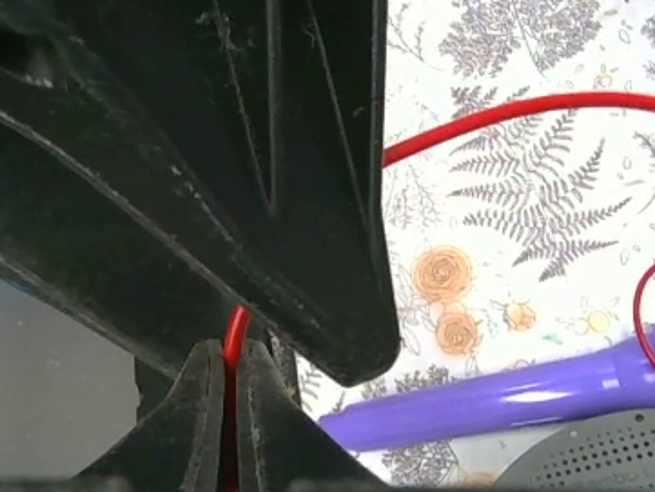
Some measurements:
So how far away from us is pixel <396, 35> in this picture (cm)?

about 55.8 centimeters

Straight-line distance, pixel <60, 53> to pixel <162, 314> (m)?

about 0.077 meters

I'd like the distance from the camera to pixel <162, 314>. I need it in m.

about 0.146 meters

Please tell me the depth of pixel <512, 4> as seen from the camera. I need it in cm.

about 52.5 centimeters

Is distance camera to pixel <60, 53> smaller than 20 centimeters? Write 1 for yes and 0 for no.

1

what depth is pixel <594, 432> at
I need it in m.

about 0.356 meters

